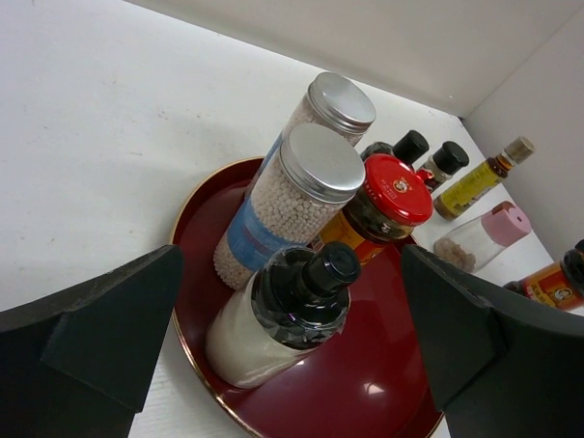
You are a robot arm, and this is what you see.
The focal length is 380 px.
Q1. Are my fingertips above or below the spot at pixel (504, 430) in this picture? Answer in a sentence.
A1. In the picture, the fingertips are above the spot at pixel (504, 430).

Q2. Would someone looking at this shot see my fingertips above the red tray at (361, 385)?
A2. Yes.

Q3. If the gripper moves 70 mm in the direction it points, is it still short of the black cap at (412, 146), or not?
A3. yes

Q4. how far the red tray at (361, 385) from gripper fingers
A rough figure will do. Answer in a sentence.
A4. The separation between the fingertips and the red tray at (361, 385) measures 230 mm.

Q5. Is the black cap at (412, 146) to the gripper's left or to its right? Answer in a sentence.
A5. The side of the gripper that the black cap at (412, 146) is on is the right.

